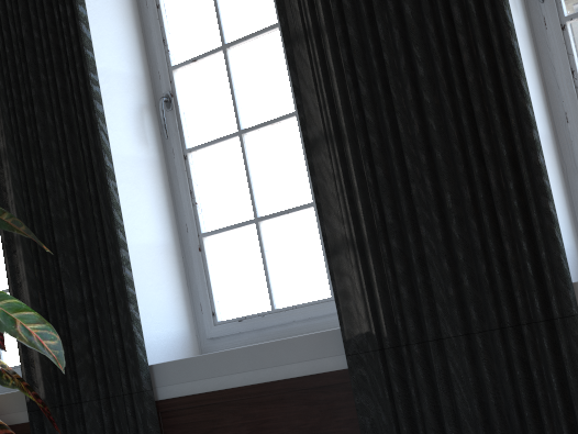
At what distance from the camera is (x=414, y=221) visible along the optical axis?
2.91 meters

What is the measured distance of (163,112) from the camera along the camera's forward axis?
12.7 ft

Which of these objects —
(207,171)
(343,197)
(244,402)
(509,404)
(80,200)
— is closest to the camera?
(509,404)

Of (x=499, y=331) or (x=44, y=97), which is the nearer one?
(x=499, y=331)

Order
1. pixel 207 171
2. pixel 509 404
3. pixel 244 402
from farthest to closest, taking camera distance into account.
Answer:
pixel 207 171
pixel 244 402
pixel 509 404

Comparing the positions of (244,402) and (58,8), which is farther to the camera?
(58,8)

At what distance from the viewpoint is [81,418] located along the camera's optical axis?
3.58m

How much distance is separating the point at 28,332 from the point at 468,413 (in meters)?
1.46

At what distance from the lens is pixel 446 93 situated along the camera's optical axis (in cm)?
286

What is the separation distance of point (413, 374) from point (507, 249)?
471 millimetres

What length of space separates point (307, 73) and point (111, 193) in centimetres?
90

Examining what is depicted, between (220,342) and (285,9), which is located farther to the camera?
(220,342)

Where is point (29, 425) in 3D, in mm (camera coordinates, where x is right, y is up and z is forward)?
(-1043, -838, 3852)

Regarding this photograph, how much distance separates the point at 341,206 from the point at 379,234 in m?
0.18

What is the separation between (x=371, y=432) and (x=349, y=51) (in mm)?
1176

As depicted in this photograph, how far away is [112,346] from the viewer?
3.54 metres

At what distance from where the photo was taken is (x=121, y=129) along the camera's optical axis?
376 centimetres

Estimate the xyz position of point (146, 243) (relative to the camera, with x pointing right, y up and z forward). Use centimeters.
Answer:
(-55, -10, 372)

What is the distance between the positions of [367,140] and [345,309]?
1.73 feet

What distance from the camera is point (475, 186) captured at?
2835mm

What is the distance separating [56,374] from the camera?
3679 mm

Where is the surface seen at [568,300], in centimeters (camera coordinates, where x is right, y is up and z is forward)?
(75, -23, 266)

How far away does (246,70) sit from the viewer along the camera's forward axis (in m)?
3.76
